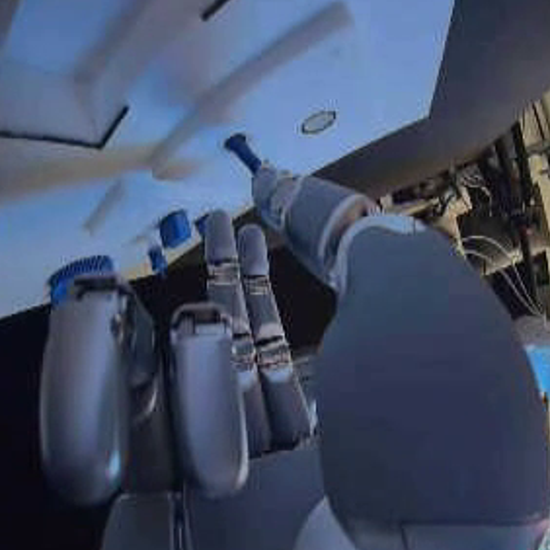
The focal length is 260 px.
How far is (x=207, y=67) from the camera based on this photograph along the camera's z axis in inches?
3.29

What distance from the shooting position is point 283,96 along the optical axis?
0.113 metres

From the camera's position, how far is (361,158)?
260 millimetres

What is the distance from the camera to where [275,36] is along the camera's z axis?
81 mm

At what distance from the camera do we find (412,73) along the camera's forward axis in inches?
4.97

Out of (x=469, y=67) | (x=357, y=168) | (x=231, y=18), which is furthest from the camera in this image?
(x=357, y=168)

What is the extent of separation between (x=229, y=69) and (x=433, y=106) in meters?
0.181

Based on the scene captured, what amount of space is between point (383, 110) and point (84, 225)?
20.9 centimetres

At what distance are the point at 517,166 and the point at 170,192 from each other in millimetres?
660

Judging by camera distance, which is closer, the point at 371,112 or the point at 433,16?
the point at 433,16

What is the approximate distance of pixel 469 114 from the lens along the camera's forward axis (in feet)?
0.695

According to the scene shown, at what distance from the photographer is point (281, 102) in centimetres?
11.7

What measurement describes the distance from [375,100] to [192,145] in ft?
0.374

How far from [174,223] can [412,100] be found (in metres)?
0.186

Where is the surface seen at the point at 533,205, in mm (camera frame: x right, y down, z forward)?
(576, -140, 399)

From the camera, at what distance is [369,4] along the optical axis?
0.076 m

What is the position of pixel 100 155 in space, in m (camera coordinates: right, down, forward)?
(-0.078, -0.042, 0.099)

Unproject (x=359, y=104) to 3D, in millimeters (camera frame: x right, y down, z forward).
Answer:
(50, -87, 146)

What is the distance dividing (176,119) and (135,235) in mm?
119

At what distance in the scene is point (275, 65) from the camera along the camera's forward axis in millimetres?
93

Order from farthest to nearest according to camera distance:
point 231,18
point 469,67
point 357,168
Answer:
point 357,168 > point 469,67 > point 231,18

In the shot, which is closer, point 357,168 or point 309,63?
point 309,63

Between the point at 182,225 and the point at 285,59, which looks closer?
the point at 285,59
